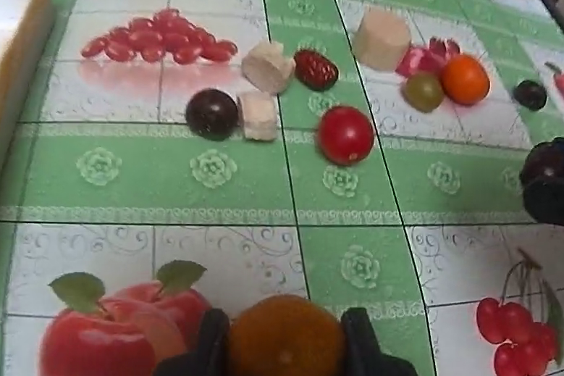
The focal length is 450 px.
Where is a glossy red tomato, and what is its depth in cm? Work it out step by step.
Position in the image: (343, 130)
Edges: (345, 106), (345, 165)
Apparent size = 165 − 106 = 59 px
Actual size ≈ 3.1 cm
Distance from the camera = focal length × actual size ÷ apparent size = 450 × 3.1 ÷ 59 = 23.6 cm
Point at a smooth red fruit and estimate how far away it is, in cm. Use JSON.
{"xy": [488, 316], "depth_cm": 21.2}
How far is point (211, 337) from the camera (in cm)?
10.5
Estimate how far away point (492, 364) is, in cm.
19.9
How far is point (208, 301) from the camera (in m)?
0.187
